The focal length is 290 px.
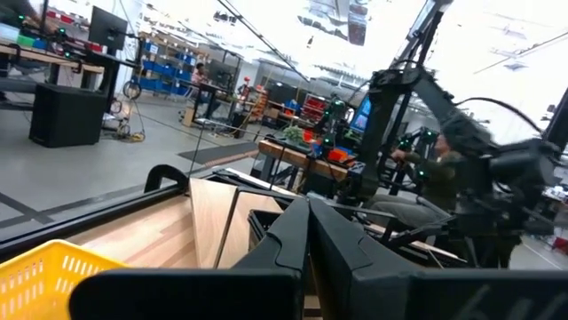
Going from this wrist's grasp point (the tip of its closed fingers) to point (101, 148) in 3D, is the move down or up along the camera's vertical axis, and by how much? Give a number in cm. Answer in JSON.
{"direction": "up", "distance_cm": 16.5}

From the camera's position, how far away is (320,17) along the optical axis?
4.544 metres

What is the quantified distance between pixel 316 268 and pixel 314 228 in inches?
0.48

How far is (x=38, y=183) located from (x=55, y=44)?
1.904 meters

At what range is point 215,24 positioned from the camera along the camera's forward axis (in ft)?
15.668

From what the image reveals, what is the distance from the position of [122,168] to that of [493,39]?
4.871 meters

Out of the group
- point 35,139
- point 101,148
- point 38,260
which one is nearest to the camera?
point 38,260

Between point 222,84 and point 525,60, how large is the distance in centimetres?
449.1

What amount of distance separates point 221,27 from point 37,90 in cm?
292.3

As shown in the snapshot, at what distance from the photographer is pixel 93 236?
41.2cm

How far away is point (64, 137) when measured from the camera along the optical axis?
281.6cm

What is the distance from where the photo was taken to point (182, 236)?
486 mm

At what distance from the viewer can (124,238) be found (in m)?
0.432

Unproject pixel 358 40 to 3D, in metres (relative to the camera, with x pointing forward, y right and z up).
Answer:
(4.558, 1.151, 1.937)

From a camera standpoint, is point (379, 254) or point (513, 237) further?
point (513, 237)

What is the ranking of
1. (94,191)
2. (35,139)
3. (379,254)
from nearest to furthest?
(379,254) → (94,191) → (35,139)

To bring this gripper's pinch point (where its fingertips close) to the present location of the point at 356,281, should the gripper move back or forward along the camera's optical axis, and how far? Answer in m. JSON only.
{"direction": "back", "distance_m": 0.051}

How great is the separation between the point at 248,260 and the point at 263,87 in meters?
5.033

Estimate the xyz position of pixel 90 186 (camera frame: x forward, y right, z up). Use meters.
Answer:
(2.313, -1.584, -0.195)

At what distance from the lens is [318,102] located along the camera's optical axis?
481.9cm

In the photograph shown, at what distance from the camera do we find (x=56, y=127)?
2.705m

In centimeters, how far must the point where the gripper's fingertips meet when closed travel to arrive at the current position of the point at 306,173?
171.2

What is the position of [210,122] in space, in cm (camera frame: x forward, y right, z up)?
(502.3, -131.2, 69.8)

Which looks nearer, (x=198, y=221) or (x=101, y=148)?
(x=198, y=221)

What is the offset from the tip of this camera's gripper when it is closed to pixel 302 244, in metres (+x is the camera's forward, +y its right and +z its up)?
(-0.040, -0.006, -0.001)

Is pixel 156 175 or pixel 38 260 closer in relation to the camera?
pixel 38 260

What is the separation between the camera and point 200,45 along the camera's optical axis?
4.858 metres
